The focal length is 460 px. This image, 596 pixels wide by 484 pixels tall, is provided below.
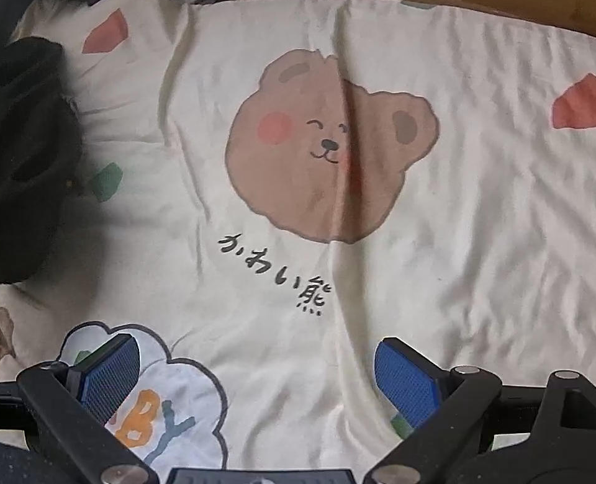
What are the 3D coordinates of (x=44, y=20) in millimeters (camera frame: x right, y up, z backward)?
(-393, 348, -588)

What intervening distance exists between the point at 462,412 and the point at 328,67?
0.383 m

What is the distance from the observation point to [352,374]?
0.269m

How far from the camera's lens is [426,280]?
0.287m

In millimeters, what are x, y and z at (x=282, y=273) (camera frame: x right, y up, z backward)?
(-11, -22, -319)

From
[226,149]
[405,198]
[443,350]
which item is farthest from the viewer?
[226,149]

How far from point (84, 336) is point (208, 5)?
451 millimetres

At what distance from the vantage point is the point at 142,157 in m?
0.430

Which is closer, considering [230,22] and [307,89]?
[307,89]

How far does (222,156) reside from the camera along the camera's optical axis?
1.302 feet

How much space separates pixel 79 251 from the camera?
1.289ft

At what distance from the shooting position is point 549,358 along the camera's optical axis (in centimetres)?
24.1

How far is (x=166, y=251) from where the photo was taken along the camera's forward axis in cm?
36.3

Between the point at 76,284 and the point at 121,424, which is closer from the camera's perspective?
the point at 121,424

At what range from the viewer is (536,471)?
0.185ft

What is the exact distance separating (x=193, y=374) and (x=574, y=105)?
355mm

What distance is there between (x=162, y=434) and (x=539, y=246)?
0.280 m

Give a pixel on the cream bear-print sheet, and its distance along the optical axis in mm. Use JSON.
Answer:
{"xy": [487, 248], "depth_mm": 288}
